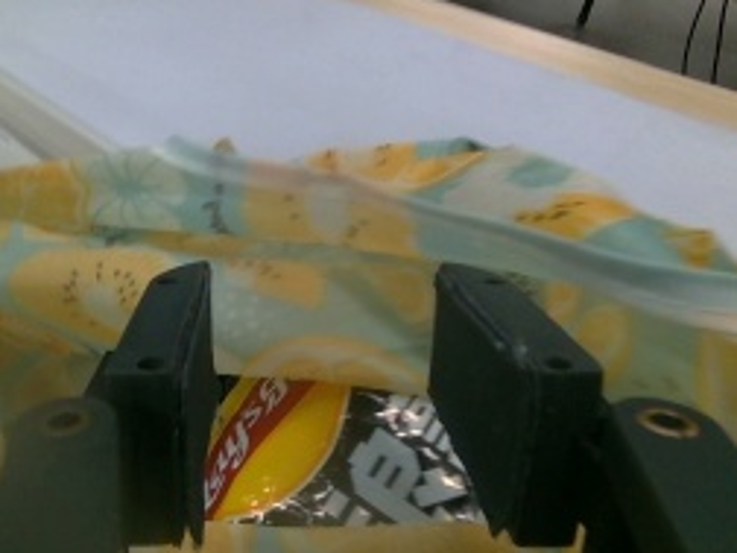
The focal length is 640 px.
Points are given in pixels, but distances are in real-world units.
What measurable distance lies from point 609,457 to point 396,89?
1.118 ft

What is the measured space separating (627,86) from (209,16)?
285mm

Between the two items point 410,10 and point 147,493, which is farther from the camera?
point 410,10

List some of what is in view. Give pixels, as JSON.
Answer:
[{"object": "snack packet", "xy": [337, 457]}]

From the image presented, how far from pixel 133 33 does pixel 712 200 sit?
14.97 inches

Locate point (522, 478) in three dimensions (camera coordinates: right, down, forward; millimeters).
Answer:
(17, 22, 74)

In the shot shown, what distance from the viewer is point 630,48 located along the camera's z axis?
5.341 feet

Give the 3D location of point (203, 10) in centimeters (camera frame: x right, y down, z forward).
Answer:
(-12.5, -20.1, 46.4)

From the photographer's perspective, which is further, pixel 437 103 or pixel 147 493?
pixel 437 103

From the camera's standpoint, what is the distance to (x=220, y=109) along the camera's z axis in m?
0.375

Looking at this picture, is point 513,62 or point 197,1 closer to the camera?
point 513,62

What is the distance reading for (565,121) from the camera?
1.169 feet

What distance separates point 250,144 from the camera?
351 millimetres

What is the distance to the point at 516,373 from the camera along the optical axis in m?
0.074

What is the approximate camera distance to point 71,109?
1.244ft

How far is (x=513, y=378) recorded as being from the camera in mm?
75

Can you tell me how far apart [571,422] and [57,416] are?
54 mm

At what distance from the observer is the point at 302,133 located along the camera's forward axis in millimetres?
358
